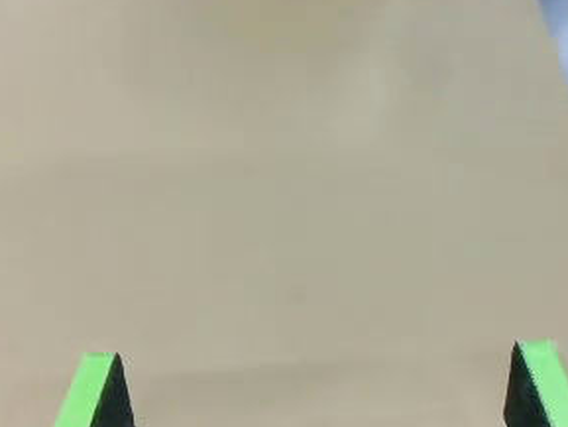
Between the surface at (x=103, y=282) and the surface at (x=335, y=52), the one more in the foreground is the surface at (x=103, y=282).
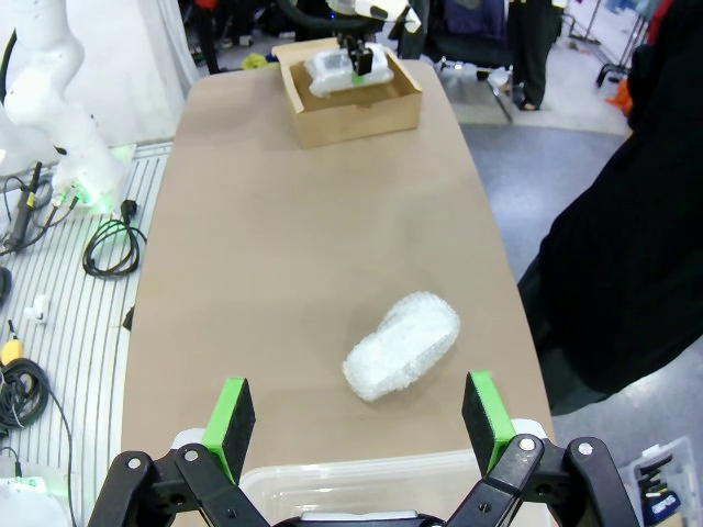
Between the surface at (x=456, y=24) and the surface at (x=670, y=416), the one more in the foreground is the surface at (x=670, y=416).
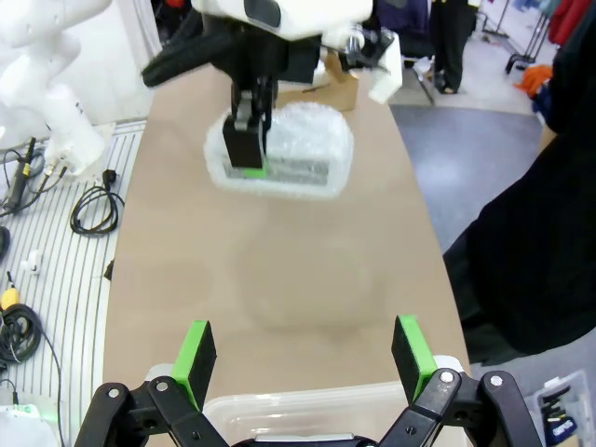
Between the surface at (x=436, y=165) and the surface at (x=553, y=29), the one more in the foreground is the surface at (x=436, y=165).
